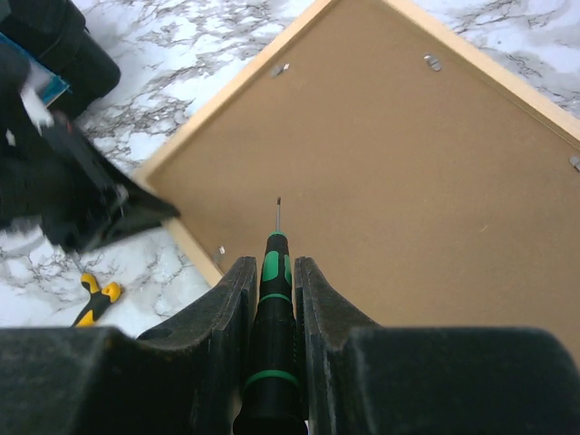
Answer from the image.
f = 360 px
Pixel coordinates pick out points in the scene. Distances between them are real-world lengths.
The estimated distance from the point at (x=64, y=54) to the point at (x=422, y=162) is 42 centimetres.
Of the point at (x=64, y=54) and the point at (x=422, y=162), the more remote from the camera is the point at (x=64, y=54).
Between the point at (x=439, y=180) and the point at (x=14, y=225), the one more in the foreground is the point at (x=14, y=225).
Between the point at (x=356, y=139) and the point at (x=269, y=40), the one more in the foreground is the point at (x=356, y=139).
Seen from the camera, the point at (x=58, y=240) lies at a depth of 28 centimetres.
